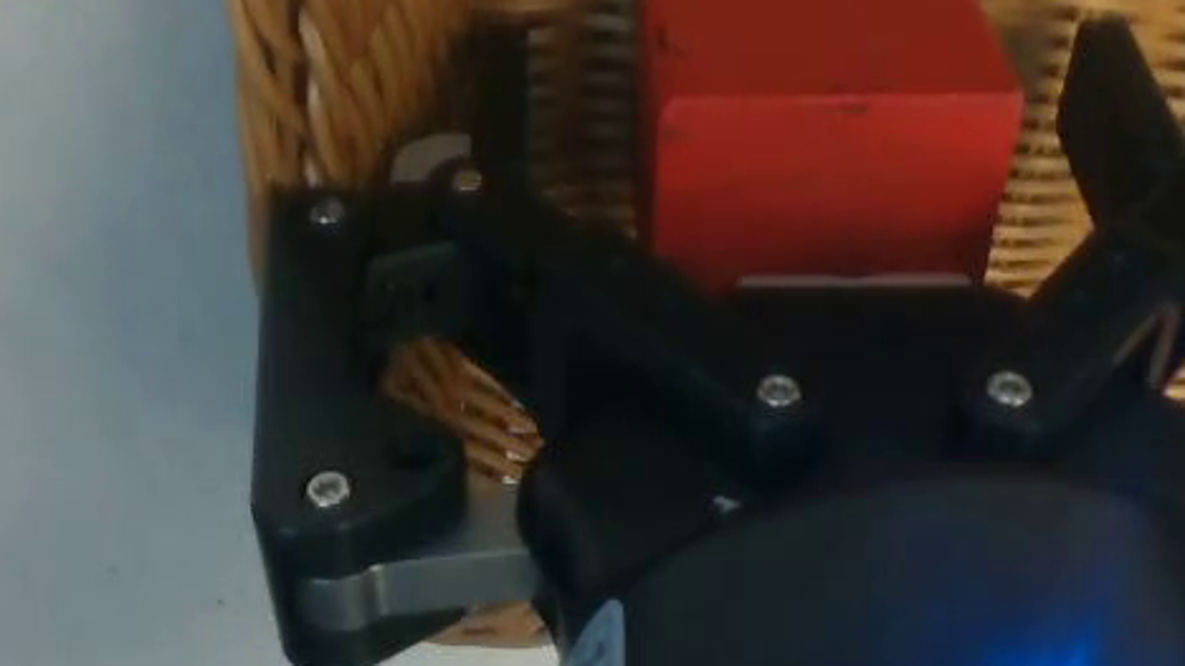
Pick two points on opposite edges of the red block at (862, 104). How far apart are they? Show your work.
Physical size ~ 4.9 cm
Edge pixels: (643, 111), (1020, 100)
Apparent size = sqrt((1020 - 643)**2 + (111 - 100)**2) = 377 px
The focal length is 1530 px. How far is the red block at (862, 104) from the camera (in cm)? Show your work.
Distance = focal length * physical size / apparent size = 1530 * 4.9 / 377 = 19.9 cm
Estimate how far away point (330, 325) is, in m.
0.16
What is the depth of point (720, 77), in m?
0.20
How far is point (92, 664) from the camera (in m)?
0.38
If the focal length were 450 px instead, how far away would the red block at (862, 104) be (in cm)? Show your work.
Distance = focal length * physical size / apparent size = 450 * 4.9 / 377 = 5.8 cm
